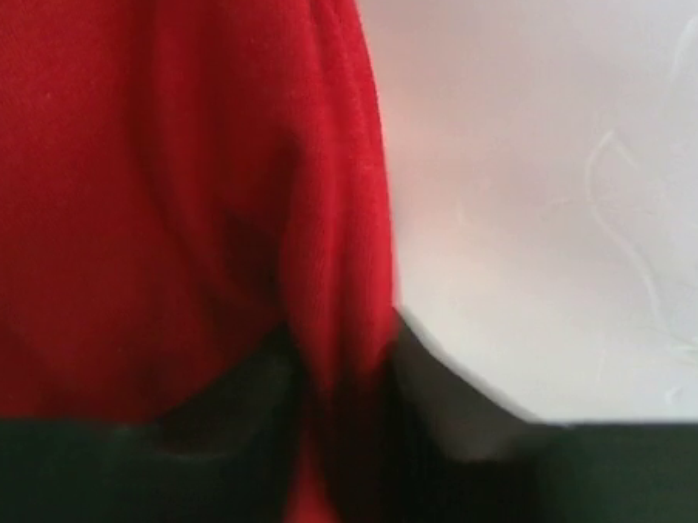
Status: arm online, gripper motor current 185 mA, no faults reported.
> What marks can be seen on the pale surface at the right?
It has a few faint, thin, curving lines that look like creases or ridges.
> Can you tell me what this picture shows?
A close-up of folded red fabric against a pale, whitish surface, with blurry dark gripper parts along the bottom.
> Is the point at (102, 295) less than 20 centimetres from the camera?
yes
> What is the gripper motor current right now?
185 mA
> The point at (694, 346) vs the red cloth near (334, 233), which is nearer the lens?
red cloth near (334, 233)
